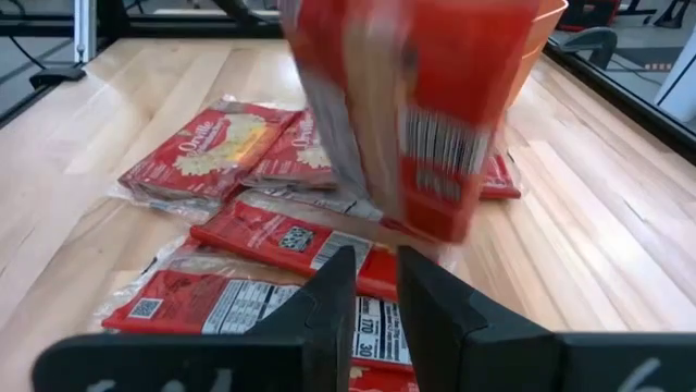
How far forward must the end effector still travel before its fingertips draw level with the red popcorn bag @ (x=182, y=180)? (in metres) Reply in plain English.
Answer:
Along the tool axis, the red popcorn bag @ (x=182, y=180) sits beyond the tool tip by 0.181 metres.
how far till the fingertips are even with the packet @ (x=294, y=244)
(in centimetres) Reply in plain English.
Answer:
The fingertips would draw level with the packet @ (x=294, y=244) after a forward move of 9.7 centimetres.
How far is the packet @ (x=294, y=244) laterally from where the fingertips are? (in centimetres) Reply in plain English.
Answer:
The left-right offset of the packet @ (x=294, y=244) with respect to the end effector is 4.3 centimetres left.
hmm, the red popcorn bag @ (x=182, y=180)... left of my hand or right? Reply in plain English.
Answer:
With the gripper as reference, the red popcorn bag @ (x=182, y=180) sits to the left.
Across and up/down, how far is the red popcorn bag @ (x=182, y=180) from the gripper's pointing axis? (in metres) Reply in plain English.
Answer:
Aligning the claw with the red popcorn bag @ (x=182, y=180) in the gripper frame takes 0.147 metres left and 0.033 metres down.
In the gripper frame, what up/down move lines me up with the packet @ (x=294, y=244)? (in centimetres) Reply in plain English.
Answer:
For the arm to point straight at the packet @ (x=294, y=244), its up/down shift in the gripper frame is 4.7 centimetres down.
